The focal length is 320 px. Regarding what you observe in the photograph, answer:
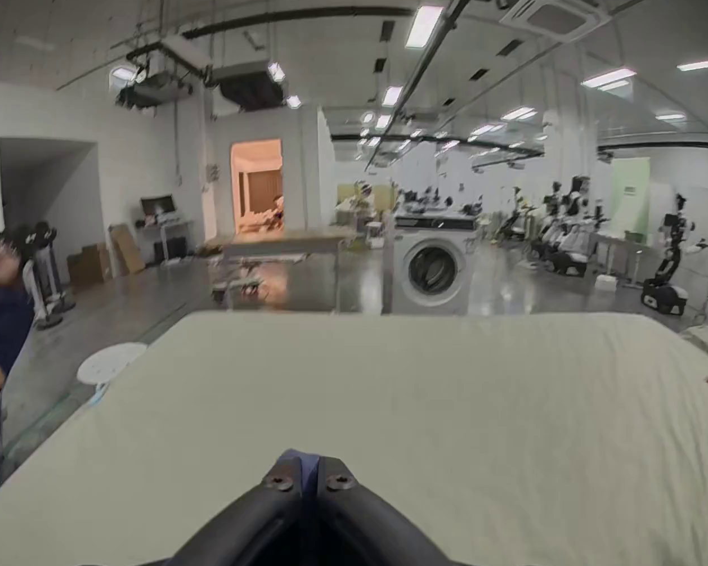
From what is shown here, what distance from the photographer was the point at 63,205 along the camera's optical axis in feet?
12.30

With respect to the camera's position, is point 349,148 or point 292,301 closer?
point 292,301

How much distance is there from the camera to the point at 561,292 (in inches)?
138.86

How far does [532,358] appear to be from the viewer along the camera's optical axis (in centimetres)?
74.8

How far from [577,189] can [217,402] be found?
555.3 cm

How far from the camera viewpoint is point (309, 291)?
133.12 inches

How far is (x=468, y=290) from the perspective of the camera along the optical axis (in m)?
2.21

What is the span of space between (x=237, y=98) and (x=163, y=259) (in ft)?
11.05

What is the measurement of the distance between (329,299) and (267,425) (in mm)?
2602

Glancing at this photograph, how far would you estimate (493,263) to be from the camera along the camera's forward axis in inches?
204.24

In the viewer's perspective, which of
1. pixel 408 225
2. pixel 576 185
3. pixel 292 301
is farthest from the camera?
pixel 576 185

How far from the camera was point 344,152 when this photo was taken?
26.065ft

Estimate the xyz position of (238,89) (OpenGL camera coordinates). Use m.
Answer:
(-1.950, 3.602, -4.923)

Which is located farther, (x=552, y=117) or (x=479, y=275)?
(x=552, y=117)

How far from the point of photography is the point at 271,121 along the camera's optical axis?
622.1 cm

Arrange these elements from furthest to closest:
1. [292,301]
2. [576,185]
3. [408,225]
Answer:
1. [576,185]
2. [292,301]
3. [408,225]

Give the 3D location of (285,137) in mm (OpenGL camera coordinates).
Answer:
(-1366, 3152, -6326)

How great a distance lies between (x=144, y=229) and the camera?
4.97 m

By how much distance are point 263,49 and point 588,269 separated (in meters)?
8.73

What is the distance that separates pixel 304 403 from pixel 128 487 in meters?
0.35

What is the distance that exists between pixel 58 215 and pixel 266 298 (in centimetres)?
435.6

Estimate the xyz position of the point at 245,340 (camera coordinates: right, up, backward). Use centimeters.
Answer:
(-29.6, -15.5, -82.2)

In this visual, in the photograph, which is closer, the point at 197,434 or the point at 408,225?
the point at 197,434
